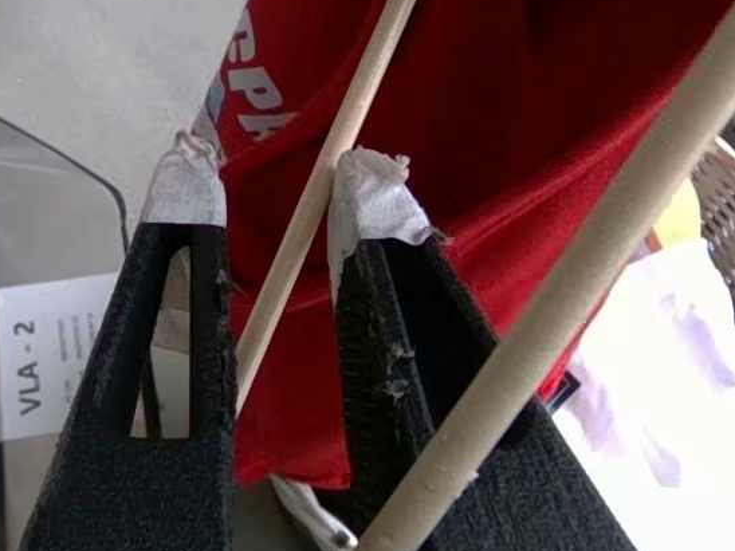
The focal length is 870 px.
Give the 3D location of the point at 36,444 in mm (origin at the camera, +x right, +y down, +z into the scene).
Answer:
(-206, 106, 526)

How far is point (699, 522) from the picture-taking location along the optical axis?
0.46 metres

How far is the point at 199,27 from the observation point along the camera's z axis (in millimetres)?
974

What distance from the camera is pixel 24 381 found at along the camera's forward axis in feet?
1.76

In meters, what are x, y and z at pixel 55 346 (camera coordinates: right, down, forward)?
(-0.203, 0.047, 0.549)

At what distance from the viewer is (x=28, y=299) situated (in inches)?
21.96

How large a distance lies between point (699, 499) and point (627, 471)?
3.5 centimetres

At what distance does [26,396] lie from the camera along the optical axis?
535mm

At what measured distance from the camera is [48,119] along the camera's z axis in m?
0.90

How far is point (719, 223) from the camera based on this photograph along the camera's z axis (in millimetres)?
616

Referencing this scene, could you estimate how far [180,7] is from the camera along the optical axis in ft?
3.21

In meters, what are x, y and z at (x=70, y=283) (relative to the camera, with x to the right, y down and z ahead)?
(-0.200, 0.006, 0.566)

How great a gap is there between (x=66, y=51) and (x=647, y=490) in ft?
2.47

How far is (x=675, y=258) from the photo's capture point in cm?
54.4
